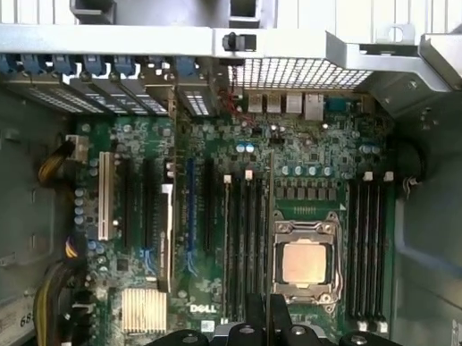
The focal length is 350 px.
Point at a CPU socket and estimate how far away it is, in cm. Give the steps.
Position in the image: (306, 277)
Opposite edges: (306, 222), (306, 303)
Span in the image = 303 − 222 = 81 px
True span ≈ 8.2 cm
Distance = focal length × true span / span in the image = 350 × 8.2 / 81 = 35.4 cm
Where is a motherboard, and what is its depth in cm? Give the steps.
Position in the image: (201, 213)
Opposite edges: (87, 242), (391, 215)
Span in the image = √((391 − 87)² + (242 − 215)²) = 305 px
True span ≈ 30.5 cm
Distance = focal length × true span / span in the image = 350 × 30.5 / 305 = 35.0 cm
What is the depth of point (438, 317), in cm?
27.2
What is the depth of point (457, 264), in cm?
24.7
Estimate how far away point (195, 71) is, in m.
0.236
